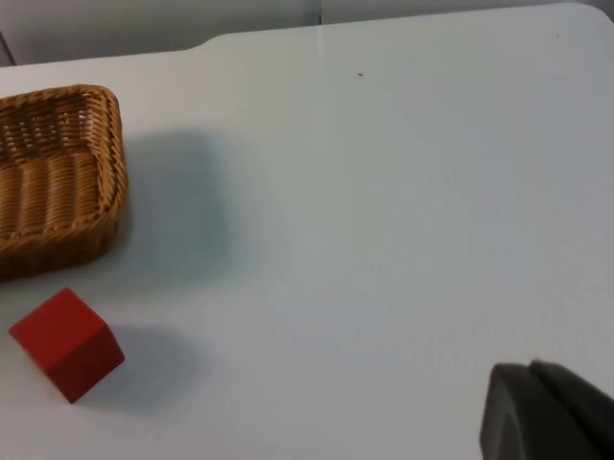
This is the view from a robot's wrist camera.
[request] Give the true size of the cube at (64, 342) along its longest axis.
[reply] About 6.8 centimetres, I think.
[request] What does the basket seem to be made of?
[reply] Brown wicker
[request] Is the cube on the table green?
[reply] No, the cube is red.
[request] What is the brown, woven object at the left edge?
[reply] A basket
